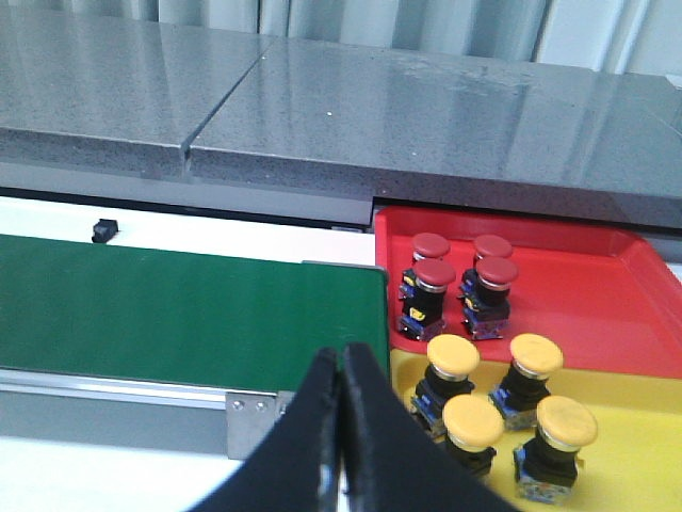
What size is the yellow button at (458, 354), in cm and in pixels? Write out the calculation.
Actual span ≈ 3.7 cm
Edge pixels: (427, 354), (478, 354)
Apparent span = 478 − 427 = 51 px
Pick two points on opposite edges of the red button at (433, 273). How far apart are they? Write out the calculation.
Actual span ≈ 3.5 cm
Edge pixels: (416, 273), (455, 273)
Apparent span = 455 − 416 = 39 px
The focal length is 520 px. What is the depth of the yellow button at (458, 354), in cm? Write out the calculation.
Distance from the camera = focal length × actual span / apparent span = 520 × 3.7 / 51 = 37.7 cm
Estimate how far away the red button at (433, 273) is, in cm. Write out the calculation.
Distance from the camera = focal length × actual span / apparent span = 520 × 3.5 / 39 = 46.7 cm
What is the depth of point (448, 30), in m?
1.148
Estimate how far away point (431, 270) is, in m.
0.465
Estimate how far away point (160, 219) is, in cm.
64.8
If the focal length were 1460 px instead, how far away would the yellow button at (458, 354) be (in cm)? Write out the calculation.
Distance from the camera = focal length × actual span / apparent span = 1460 × 3.7 / 51 = 105.9 cm
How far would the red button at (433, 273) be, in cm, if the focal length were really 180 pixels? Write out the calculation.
Distance from the camera = focal length × actual span / apparent span = 180 × 3.5 / 39 = 16.2 cm
